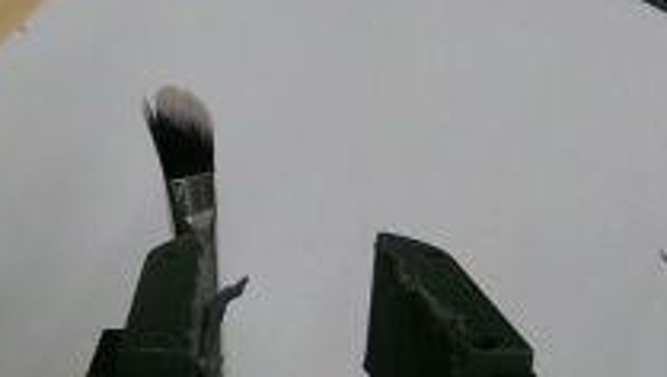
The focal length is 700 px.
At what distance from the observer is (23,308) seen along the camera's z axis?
0.678ft

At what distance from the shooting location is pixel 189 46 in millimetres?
285

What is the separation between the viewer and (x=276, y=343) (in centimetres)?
22.5

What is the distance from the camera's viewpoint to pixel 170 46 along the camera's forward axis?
0.928 feet

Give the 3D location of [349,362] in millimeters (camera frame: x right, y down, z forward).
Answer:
(5, 58, 229)

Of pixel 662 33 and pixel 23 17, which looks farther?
pixel 662 33

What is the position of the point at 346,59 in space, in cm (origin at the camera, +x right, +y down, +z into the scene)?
(0.4, -5.4, 30.4)

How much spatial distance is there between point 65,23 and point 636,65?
0.26 m

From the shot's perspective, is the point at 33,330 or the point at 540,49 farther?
the point at 540,49

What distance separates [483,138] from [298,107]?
78 mm

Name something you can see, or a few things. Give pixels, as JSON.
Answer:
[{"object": "makeup brush", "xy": [183, 161]}]

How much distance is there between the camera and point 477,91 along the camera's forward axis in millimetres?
314

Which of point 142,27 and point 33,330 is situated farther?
point 142,27

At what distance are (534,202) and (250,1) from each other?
0.15 m

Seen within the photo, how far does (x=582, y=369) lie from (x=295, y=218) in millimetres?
114

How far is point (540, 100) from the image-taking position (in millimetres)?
322

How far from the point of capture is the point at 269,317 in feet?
0.75

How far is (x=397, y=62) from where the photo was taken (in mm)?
311
